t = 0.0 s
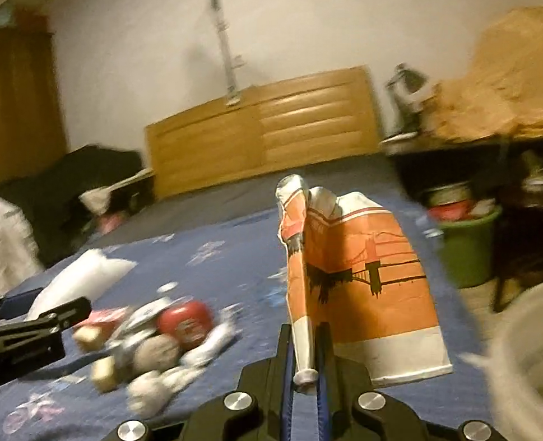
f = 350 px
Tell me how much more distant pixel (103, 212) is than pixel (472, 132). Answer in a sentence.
The depth gap between pixel (472, 132) and the farther pixel (103, 212) is 61 cm.
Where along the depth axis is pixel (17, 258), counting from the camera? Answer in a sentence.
From the viewpoint of this photo, pixel (17, 258) is 136 cm away.
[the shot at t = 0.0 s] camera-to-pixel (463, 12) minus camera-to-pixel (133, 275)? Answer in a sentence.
Pixel (463, 12) sits deeper in the scene than pixel (133, 275), by 67 cm.
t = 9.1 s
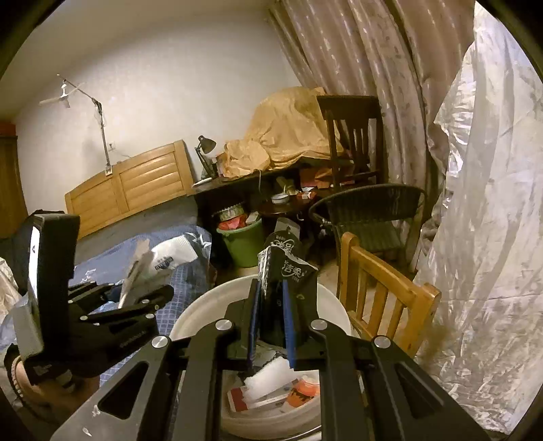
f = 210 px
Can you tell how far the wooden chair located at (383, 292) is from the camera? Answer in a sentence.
The distance from the camera to the wooden chair located at (383, 292) comes out to 31 cm.
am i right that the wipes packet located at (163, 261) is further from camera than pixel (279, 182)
No
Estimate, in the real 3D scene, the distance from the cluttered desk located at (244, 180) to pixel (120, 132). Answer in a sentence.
Measured in 3D, the distance from the cluttered desk located at (244, 180) to pixel (120, 132) is 144 cm.
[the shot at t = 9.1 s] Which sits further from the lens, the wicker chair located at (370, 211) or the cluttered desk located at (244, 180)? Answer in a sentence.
Looking at the cluttered desk located at (244, 180) and the wicker chair located at (370, 211), the one further back is the cluttered desk.
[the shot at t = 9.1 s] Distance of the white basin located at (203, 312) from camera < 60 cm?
Yes
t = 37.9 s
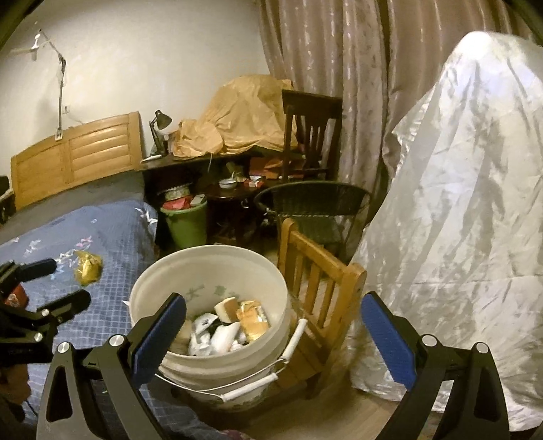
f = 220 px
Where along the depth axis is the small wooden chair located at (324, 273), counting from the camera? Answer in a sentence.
The camera is separated from the small wooden chair located at (324, 273) by 41 cm.
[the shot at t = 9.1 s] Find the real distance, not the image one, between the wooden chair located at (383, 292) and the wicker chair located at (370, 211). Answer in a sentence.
The actual distance between the wooden chair located at (383, 292) and the wicker chair located at (370, 211) is close to 39 cm.
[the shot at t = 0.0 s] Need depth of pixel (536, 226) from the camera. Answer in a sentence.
As far as I can tell, pixel (536, 226) is 102 cm from the camera.
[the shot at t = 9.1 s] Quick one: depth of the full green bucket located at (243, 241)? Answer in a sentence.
The depth at the full green bucket located at (243, 241) is 131 cm.
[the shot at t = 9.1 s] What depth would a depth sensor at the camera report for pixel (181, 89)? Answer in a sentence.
The depth at pixel (181, 89) is 152 cm.
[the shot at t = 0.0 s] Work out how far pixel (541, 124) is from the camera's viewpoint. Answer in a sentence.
Pixel (541, 124) lies at roughly 98 cm from the camera.
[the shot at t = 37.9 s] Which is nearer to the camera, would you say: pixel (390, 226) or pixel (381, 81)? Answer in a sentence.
Comparing how far pixel (390, 226) and pixel (381, 81) are from the camera, the nearer is pixel (390, 226).
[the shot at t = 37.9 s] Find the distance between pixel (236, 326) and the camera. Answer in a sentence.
The camera is separated from pixel (236, 326) by 36 cm.
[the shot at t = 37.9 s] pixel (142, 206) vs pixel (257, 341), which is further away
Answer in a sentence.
Between pixel (257, 341) and pixel (142, 206), the one that lies farther from the camera is pixel (142, 206).
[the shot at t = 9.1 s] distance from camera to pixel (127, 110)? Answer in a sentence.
Pixel (127, 110) lies at roughly 139 cm from the camera.
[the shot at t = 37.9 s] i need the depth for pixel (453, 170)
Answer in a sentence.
The distance from the camera to pixel (453, 170) is 23 cm.
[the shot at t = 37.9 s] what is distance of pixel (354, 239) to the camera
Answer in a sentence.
From the lens, pixel (354, 239) is about 111 cm away.
